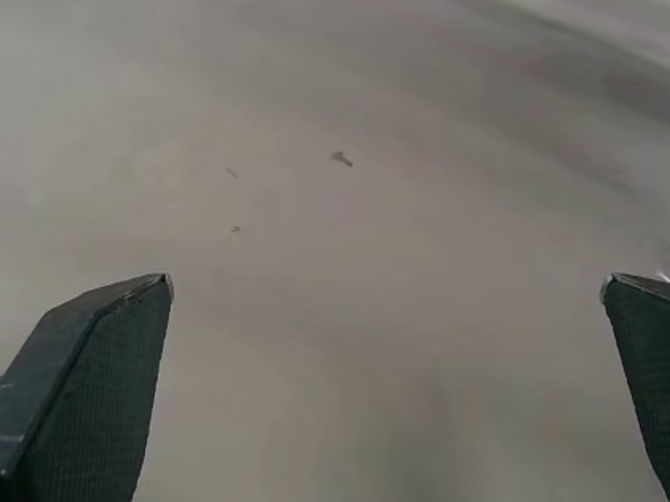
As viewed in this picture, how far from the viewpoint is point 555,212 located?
0.20 metres

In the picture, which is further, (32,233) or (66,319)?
(32,233)

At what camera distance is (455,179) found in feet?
0.64

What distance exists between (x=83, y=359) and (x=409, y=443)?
0.239 ft

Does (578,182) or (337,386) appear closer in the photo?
(337,386)

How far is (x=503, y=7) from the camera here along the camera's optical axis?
317 mm

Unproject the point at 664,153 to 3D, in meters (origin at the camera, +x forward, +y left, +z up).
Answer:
(0.247, -0.129, 0.038)

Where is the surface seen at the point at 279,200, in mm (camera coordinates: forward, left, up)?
(169, 15, 14)

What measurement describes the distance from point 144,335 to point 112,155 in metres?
0.09

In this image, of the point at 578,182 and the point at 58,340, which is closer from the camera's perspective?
the point at 58,340

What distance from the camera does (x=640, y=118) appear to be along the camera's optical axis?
0.27 meters

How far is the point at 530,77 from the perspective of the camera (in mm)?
265

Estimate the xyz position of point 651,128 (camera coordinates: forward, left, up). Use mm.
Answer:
(261, -131, 51)

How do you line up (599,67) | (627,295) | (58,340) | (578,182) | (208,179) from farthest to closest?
(599,67)
(578,182)
(208,179)
(627,295)
(58,340)

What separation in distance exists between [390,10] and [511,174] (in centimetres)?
11.3

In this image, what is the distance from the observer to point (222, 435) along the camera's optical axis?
4.35 inches

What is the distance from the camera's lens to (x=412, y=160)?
0.20m

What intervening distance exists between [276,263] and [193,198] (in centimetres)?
2.9

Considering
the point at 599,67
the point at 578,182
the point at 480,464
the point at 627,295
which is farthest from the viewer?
the point at 599,67

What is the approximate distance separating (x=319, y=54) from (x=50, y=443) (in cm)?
19.4

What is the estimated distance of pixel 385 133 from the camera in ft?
0.67

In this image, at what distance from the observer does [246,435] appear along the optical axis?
0.11 meters
